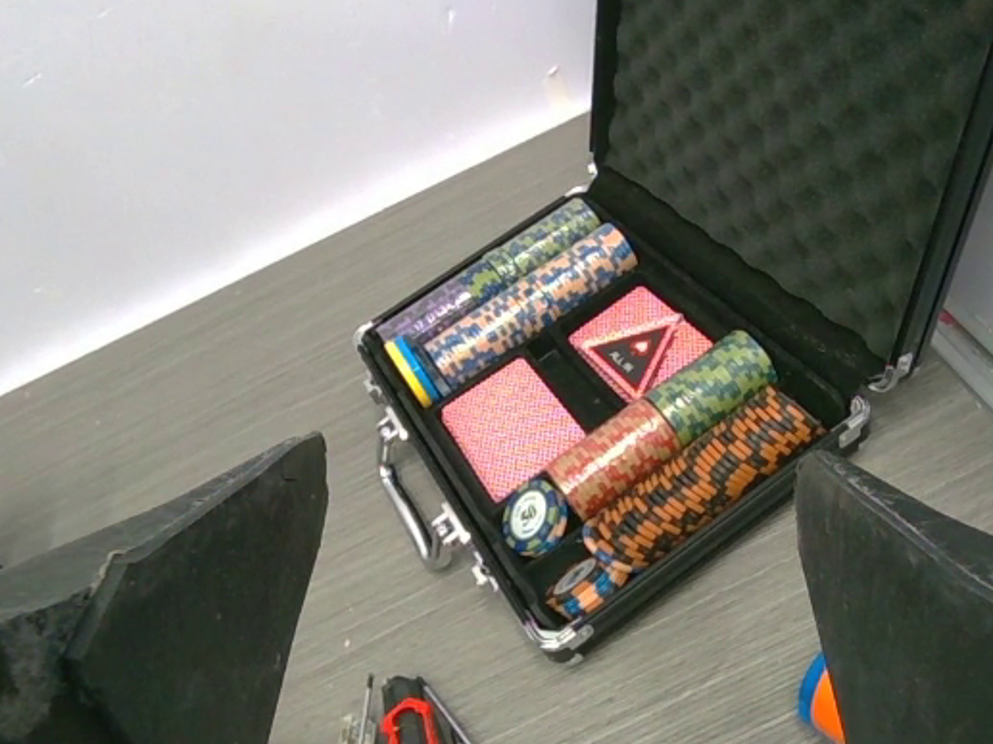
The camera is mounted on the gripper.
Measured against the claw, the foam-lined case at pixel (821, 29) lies right.
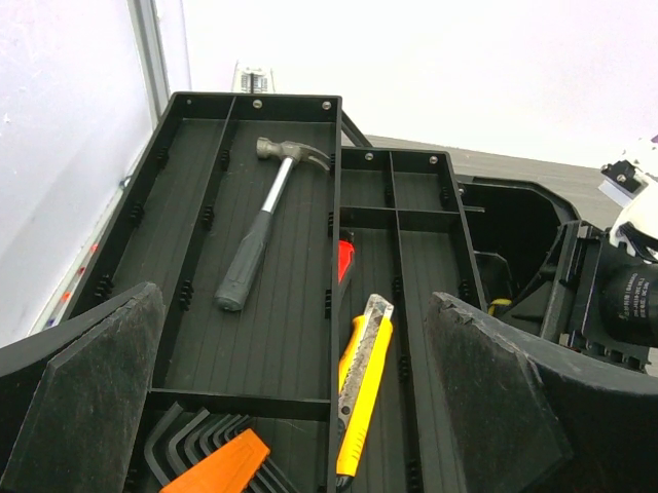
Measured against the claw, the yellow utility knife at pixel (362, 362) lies right.
